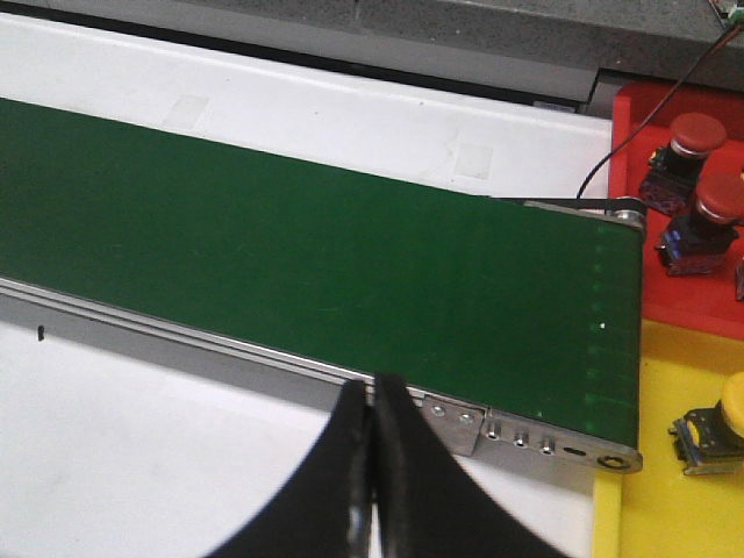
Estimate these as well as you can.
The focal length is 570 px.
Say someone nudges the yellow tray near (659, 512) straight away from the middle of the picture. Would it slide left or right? Right
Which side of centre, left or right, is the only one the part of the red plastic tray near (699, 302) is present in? Right
